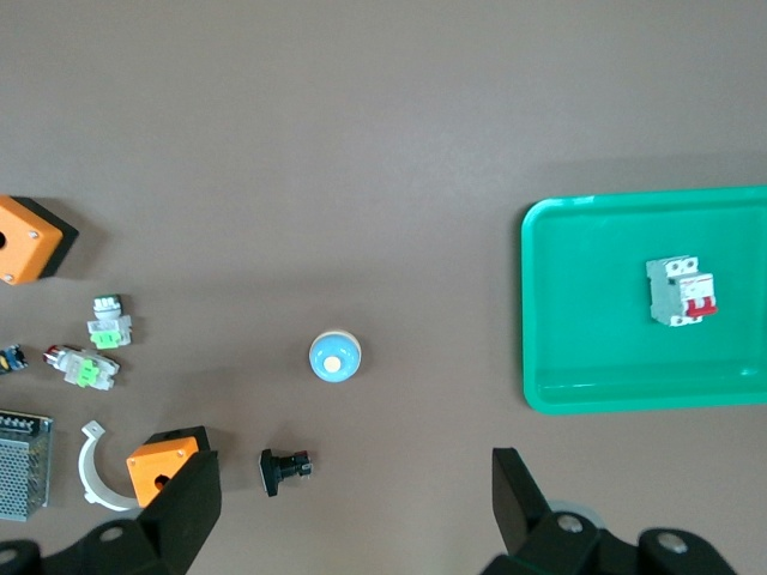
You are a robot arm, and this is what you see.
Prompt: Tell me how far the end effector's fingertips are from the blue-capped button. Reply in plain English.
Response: Approximately 15.3 inches.

